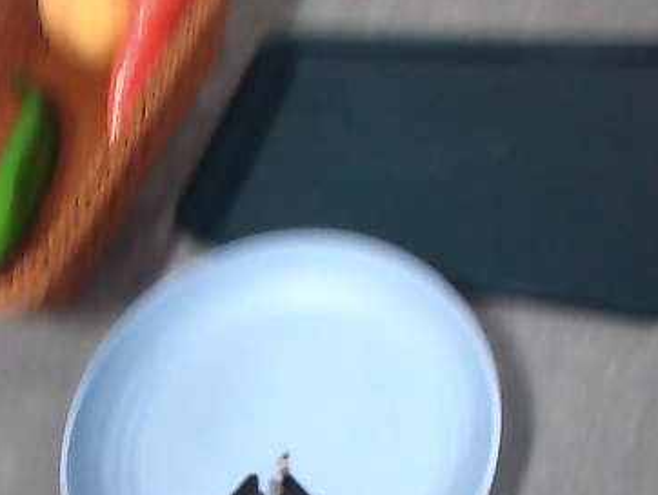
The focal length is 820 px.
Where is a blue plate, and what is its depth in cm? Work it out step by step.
Location: (380, 357)
Opposite edges: (65, 423), (501, 408)
Apparent size = sqrt((501 - 65)**2 + (423 - 408)**2) = 436 px
True size ~ 19.9 cm
Depth = focal length * true size / apparent size = 820 * 19.9 / 436 = 37.4 cm
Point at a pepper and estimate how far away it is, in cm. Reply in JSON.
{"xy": [11, 179], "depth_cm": 46.5}
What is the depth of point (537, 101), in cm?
42.0
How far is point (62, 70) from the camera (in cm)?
54.4
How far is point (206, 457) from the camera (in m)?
0.387
